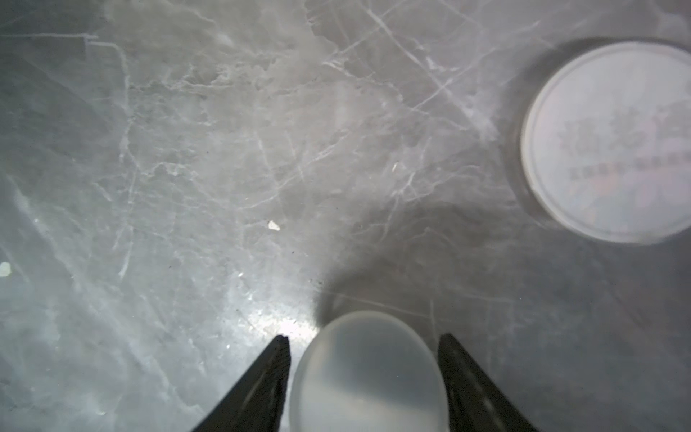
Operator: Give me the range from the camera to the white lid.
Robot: About 9.2 centimetres from the camera.
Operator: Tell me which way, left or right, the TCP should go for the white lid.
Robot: Right, I think.
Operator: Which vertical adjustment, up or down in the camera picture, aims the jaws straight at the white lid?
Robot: I'd say up.
